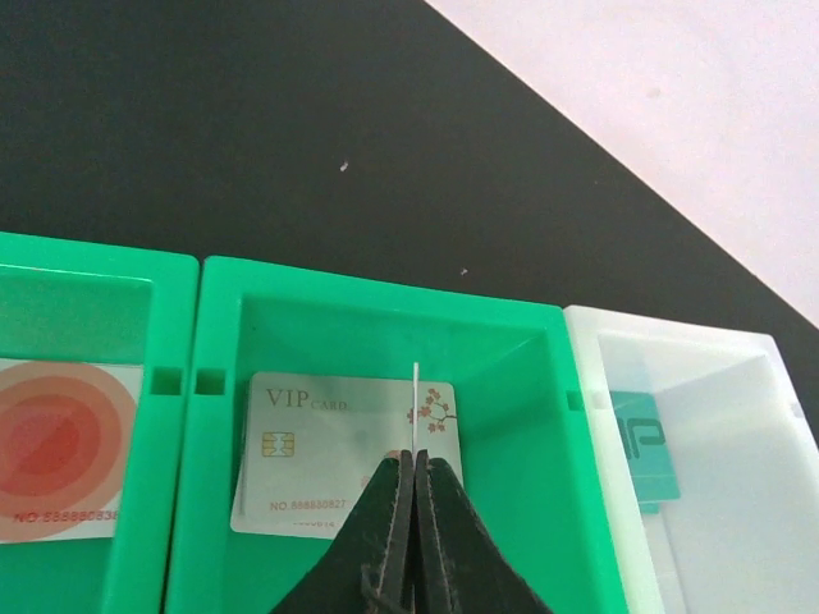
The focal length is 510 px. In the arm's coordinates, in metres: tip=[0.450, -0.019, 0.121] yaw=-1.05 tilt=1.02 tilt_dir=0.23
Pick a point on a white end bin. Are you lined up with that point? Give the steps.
White end bin: at (718, 537)
Spot straight below the gripper: (294, 531)
Gap right in the image ≈ 0.194 m
Gap up in the image ≈ 0.004 m
Image right, in the arm's axes = (cos(yaw), sin(yaw)) = (cos(-1.05), sin(-1.05)) = (0.498, -0.867)
Image up, in the arm's axes = (-sin(yaw), cos(yaw)) = (0.867, 0.498)
Move = gap right · image right + gap up · image up = 0.194 · (0.498, -0.867) + 0.004 · (0.867, 0.498) = (0.100, -0.166) m
Target = tip + move = (0.450, -0.019) + (0.100, -0.166) = (0.550, -0.185) m
Length of the move = √(0.100² + (-0.166)²) = 0.194 m
Lined up (within 0.02 m)? 0.194 ≥ 0.02, so no
